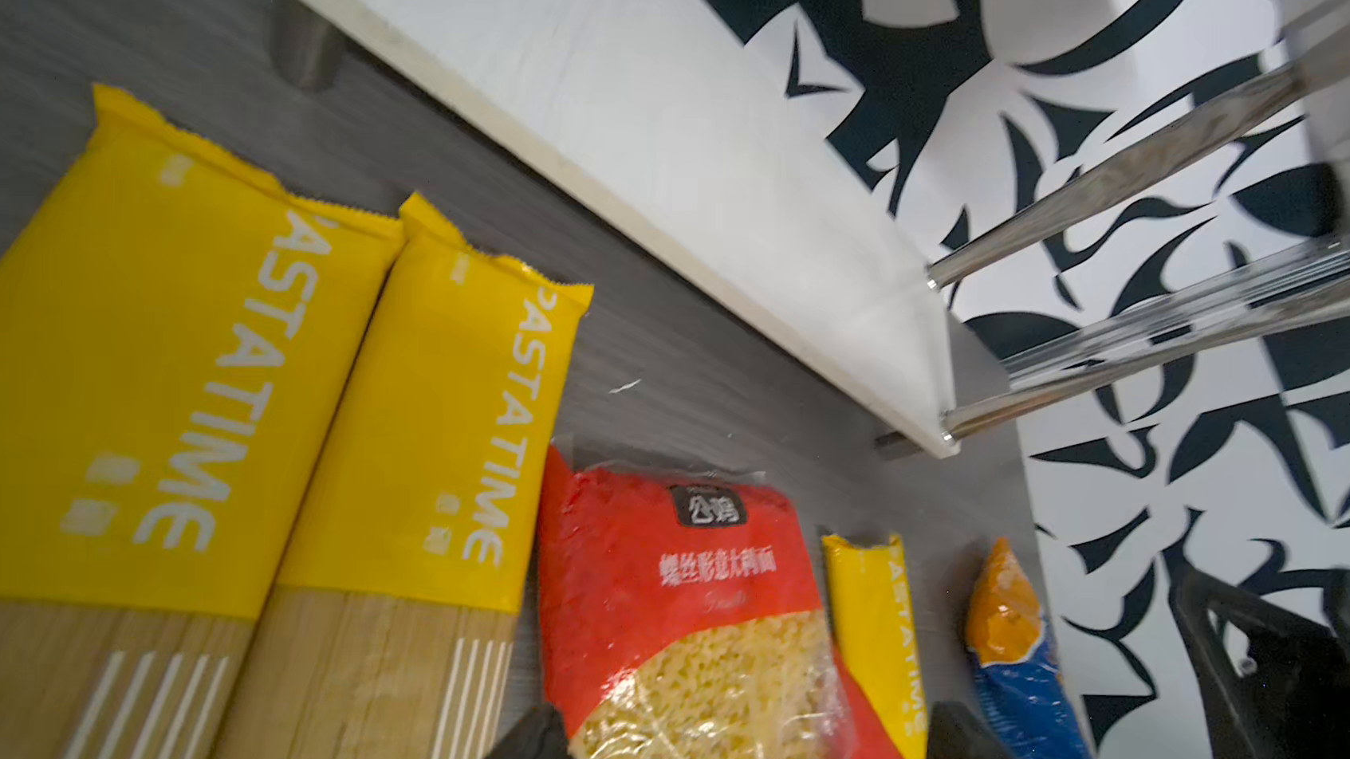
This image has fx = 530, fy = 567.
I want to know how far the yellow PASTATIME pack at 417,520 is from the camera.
19.3 centimeters
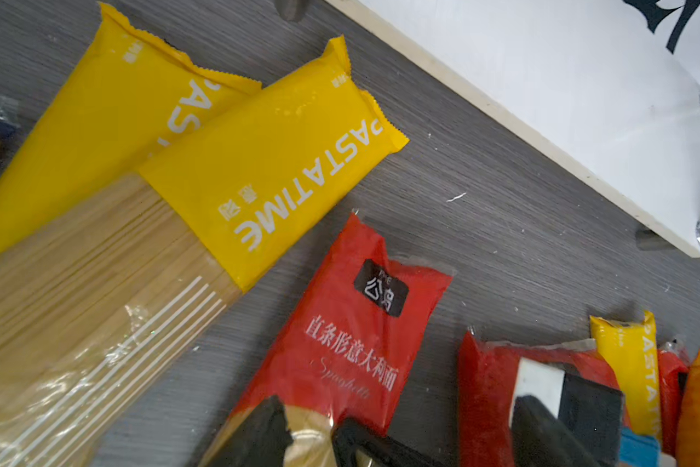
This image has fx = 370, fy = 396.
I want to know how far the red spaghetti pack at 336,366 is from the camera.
21.3 centimeters
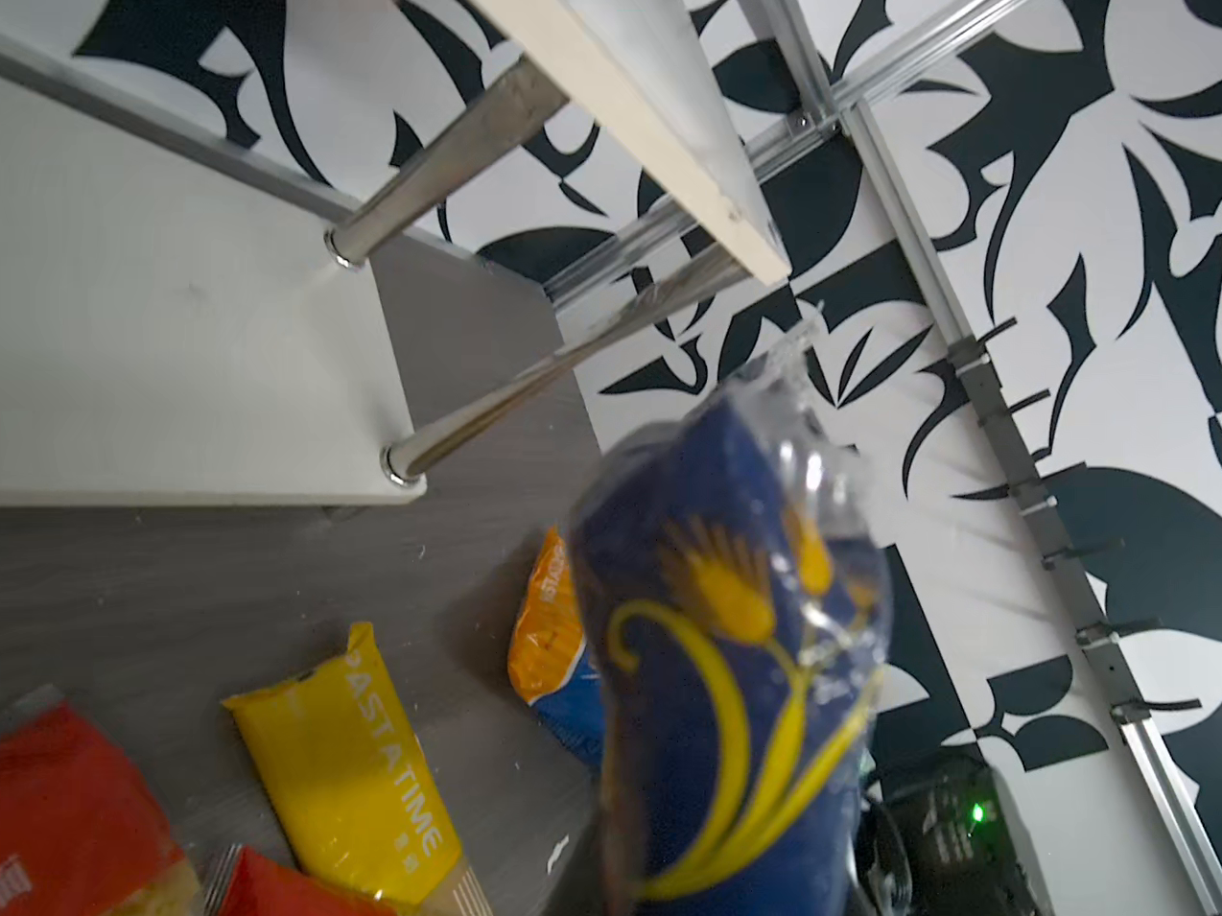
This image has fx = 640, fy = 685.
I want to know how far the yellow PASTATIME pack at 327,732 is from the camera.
37.0 centimeters
